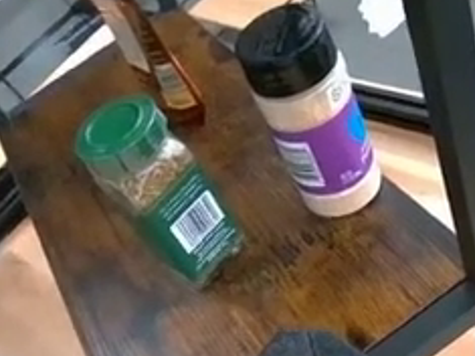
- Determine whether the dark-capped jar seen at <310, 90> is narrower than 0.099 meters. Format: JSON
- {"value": true}
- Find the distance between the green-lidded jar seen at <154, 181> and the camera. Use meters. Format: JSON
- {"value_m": 0.331}
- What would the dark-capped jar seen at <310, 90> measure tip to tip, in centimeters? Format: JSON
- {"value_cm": 11.8}
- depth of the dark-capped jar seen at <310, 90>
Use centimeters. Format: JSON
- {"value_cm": 31.2}
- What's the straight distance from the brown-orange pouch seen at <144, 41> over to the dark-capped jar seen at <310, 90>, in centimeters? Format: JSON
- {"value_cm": 17.0}
